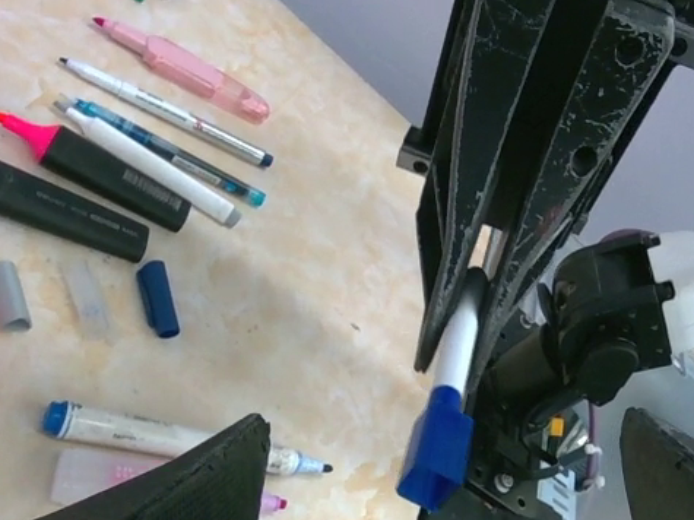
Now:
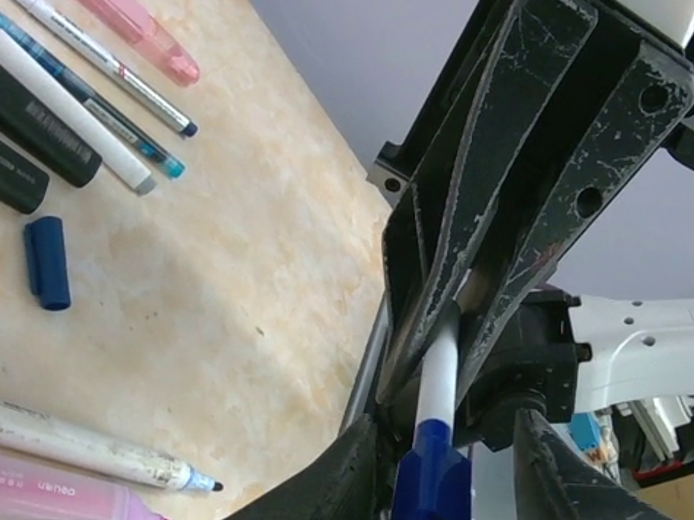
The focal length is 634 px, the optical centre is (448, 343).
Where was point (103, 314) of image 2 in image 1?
[210, 334]
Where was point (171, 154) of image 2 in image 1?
[252, 186]
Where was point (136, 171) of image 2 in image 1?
[222, 208]
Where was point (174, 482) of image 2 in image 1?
[285, 468]
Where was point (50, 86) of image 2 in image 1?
[141, 154]
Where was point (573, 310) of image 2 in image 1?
[652, 250]
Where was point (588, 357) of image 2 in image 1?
[670, 295]
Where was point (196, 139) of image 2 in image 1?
[275, 167]
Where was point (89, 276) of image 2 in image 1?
[195, 304]
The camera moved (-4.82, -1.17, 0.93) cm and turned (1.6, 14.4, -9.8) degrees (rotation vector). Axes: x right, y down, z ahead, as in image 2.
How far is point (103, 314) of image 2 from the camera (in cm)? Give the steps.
Same point in image 1: (210, 334)
Lens distortion: small
Corrected for the turn = (210, 334) rotated by (-1.6, -14.4, 9.8) degrees = (10, 291)
Disparity in x = 10 - 103 = -93 px
Pixels from centre = 10 - 448 = -438 px
Depth = (focal length * move right - pixels from centre * move ahead) / disparity = (634 * (-4.82) - (-438) * 0.93) / (-93) = (-3055.88 - (-407.34)) / (-93) = -2648.54 / (-93) = 28.5 cm
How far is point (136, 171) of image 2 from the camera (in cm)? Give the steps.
Same point in image 1: (222, 208)
Lens distortion: small
Corrected for the turn = (222, 208) rotated by (-1.6, -14.4, 9.8) degrees = (53, 155)
Disparity in x = 53 - 136 = -83 px
Pixels from centre = 53 - 448 = -395 px
Depth = (focal length * move right - pixels from centre * move ahead) / disparity = (634 * (-4.82) - (-395) * 0.93) / (-83) = (-3055.88 - (-367.35)) / (-83) = -2688.53 / (-83) = 32.4 cm
